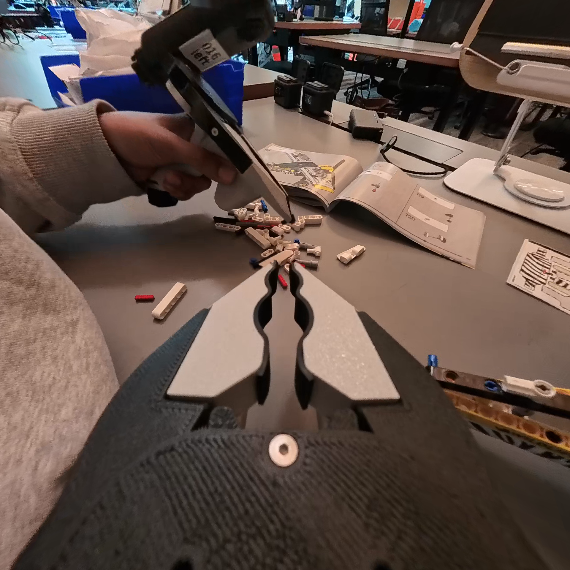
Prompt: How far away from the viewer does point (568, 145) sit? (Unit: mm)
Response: 1365

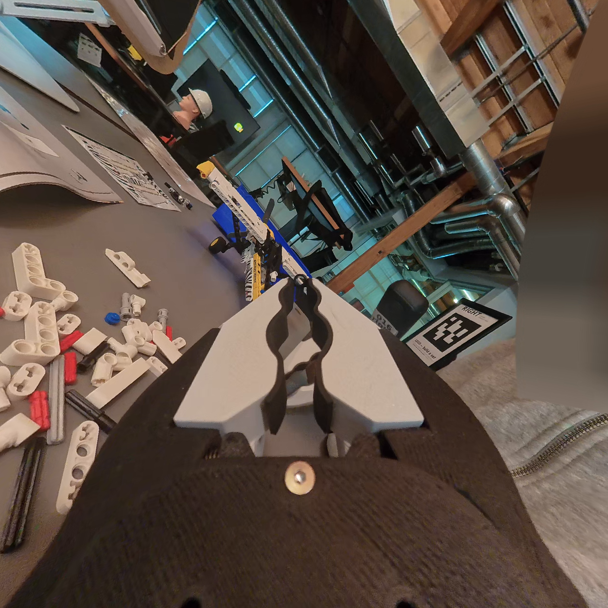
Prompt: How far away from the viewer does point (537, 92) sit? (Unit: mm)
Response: 2370

